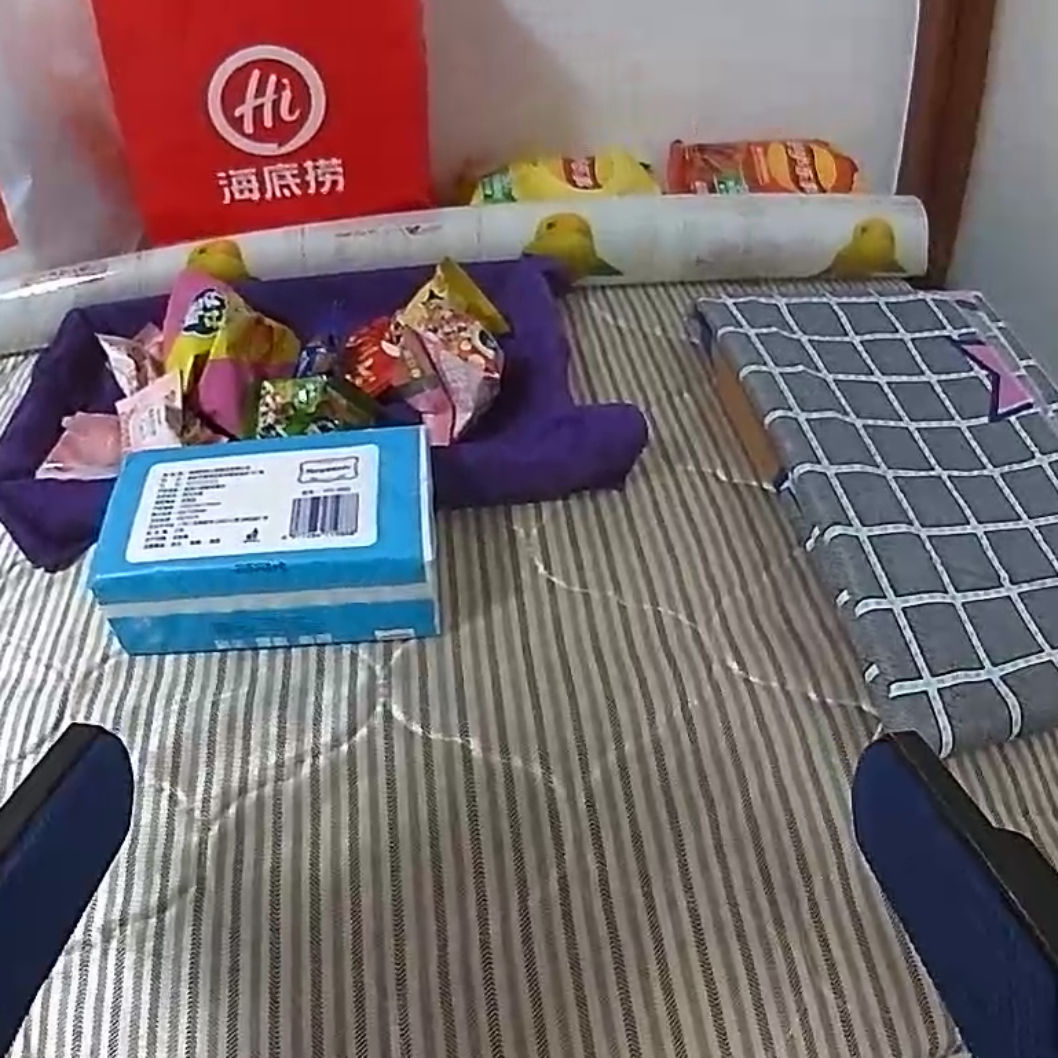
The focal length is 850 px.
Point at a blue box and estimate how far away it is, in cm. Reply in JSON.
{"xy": [282, 538], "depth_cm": 35.5}
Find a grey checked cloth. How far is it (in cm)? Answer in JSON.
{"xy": [1000, 575], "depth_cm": 37.0}
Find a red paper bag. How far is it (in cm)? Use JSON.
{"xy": [267, 59], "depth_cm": 51.4}
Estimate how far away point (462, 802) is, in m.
0.325
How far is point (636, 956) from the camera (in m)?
0.275
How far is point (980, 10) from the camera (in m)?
0.574
